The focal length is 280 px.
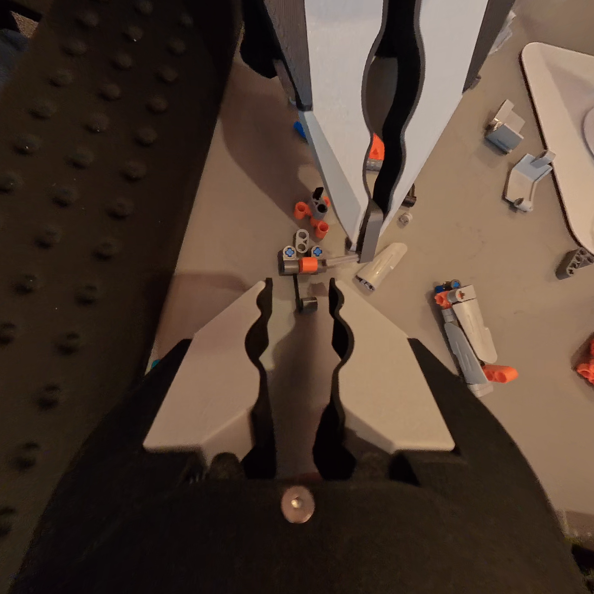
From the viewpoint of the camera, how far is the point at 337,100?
102 mm

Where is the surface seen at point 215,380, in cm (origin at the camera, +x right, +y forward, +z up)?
(-2.2, 7.7, -2.3)

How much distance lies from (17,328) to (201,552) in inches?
5.03

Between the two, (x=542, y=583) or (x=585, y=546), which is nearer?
(x=542, y=583)

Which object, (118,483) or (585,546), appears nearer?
(118,483)

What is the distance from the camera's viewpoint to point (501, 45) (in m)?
0.266

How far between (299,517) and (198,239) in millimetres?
148

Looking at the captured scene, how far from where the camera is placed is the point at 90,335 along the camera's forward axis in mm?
123

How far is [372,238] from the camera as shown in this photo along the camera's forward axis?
144 millimetres

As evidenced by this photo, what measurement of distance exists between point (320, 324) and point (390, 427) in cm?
10.2

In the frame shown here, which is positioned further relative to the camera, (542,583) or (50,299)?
(50,299)

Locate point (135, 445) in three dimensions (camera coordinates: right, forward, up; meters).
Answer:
(-0.035, 0.061, -0.033)

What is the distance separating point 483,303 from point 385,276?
7.3cm

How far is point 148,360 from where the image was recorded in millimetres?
142

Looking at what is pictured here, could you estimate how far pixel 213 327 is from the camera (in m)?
0.098

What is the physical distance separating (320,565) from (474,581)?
22mm

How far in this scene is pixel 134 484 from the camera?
2.14 inches

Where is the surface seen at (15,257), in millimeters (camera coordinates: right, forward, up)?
(-121, 125, 16)

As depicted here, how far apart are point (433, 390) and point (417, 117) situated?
0.336 ft

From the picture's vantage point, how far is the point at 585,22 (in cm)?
31.9

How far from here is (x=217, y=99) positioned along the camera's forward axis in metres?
0.186

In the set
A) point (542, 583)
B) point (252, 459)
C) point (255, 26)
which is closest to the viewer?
point (542, 583)

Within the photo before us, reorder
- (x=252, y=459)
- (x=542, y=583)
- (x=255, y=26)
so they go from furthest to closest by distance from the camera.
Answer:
1. (x=252, y=459)
2. (x=255, y=26)
3. (x=542, y=583)
